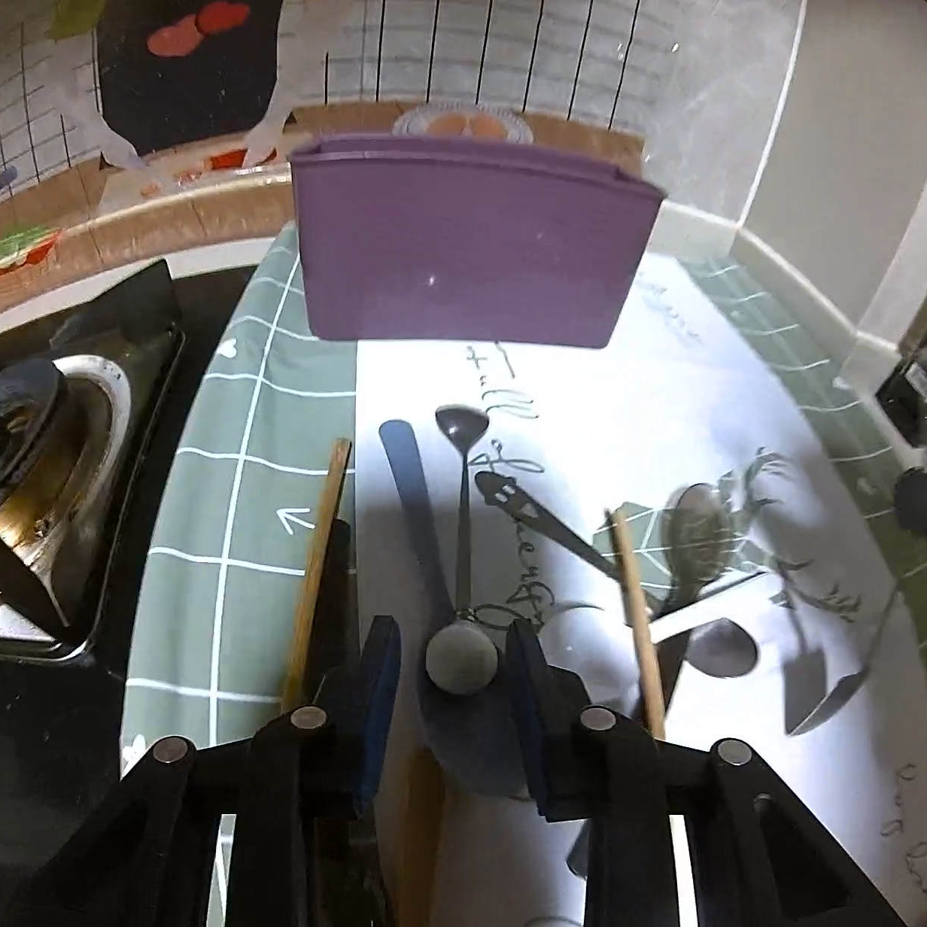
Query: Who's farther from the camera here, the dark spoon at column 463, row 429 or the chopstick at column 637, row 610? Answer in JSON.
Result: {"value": "dark spoon"}
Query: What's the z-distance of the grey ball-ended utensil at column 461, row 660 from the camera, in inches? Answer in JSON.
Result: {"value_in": 5.6}
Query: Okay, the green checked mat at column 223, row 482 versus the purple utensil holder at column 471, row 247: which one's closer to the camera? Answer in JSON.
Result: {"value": "green checked mat"}
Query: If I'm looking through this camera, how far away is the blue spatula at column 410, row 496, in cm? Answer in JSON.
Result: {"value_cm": 18.7}
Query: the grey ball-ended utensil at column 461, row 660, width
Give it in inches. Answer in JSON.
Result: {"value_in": 0.9}
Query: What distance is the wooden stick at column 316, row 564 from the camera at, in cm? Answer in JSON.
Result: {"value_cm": 16.4}
